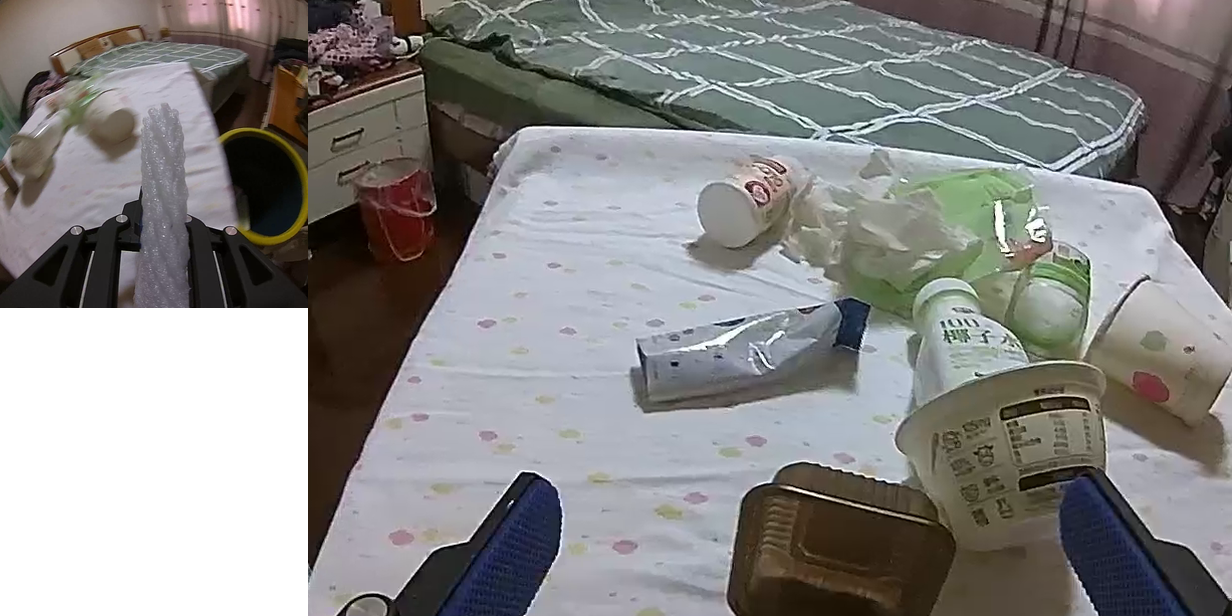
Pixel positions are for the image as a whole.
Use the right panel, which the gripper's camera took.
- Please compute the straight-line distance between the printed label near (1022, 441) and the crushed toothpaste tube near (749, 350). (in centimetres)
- 15.0 cm
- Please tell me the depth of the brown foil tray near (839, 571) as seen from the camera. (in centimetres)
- 18.5 cm
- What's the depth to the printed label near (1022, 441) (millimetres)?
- 210 mm
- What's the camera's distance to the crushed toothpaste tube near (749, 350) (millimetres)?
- 312 mm
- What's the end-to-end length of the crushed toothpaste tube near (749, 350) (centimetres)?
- 12.1 cm
